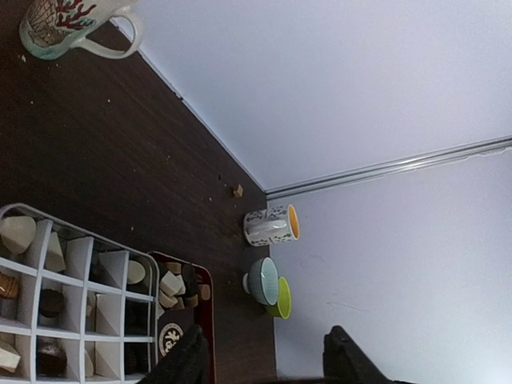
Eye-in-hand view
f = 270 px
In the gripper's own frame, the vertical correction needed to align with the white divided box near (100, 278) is 8.7 centimetres down.
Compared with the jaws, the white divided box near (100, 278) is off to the left.
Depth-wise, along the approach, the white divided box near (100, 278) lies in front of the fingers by 12.0 centimetres.
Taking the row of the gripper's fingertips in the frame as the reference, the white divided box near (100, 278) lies above it.
